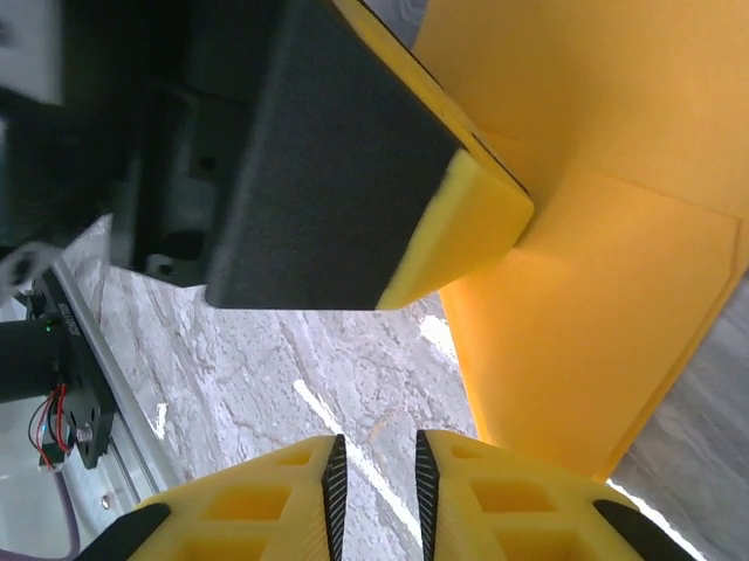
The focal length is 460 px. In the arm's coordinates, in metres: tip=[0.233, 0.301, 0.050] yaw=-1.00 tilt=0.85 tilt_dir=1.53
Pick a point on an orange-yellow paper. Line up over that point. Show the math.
Orange-yellow paper: at (612, 104)
Where the gripper would land: (477, 413)
Gap right in the image ≈ 0.035 m
Gap up in the image ≈ 0.071 m
Image right, in the arm's axes = (cos(yaw), sin(yaw)) = (cos(-1.00), sin(-1.00)) = (0.540, -0.841)
Image up, in the arm's axes = (-sin(yaw), cos(yaw)) = (0.841, 0.540)
Move = gap right · image right + gap up · image up = 0.035 · (0.540, -0.841) + 0.071 · (0.841, 0.540) = (0.079, 0.009) m
New position = tip + move = (0.233, 0.301) + (0.079, 0.009) = (0.312, 0.310) m
Length of the move = √(0.079² + 0.009²) = 0.080 m
Lined up to begin with (within 0.02 m)? 0.080 ≥ 0.02, so no
